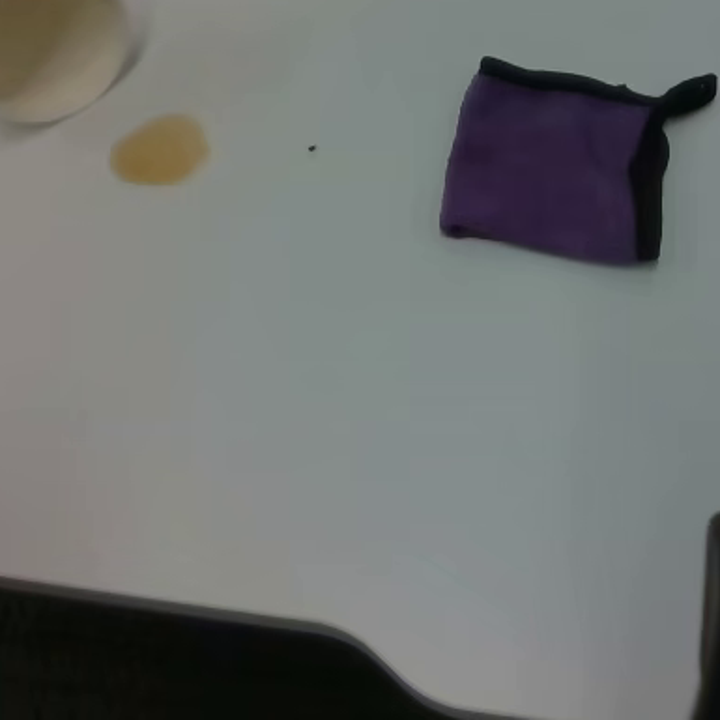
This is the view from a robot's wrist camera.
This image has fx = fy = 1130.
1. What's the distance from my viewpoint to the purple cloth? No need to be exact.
about 586 mm
